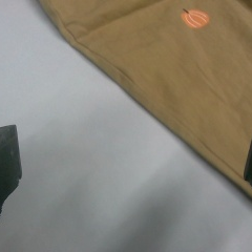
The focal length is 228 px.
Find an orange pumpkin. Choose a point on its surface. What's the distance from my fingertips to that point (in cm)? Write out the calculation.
Where the fingertips would meet: at (132, 139), depth ≈ 11.2 cm
Orange pumpkin: at (194, 18), depth ≈ 19.4 cm
Ahead = object depth − fingertip depth = 19.4 − 11.2 = 8.2 cm
Right of the fingertips ≈ 6.2 cm
Down from the fingertips ≈ -9.9 cm
Total distance = √(ahead² + right² + down²) = √(8.2² + 6.2² + (-9.9)²) = 14.3 cm
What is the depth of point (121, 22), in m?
0.187
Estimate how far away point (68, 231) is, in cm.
11.3
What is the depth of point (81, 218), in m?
0.116
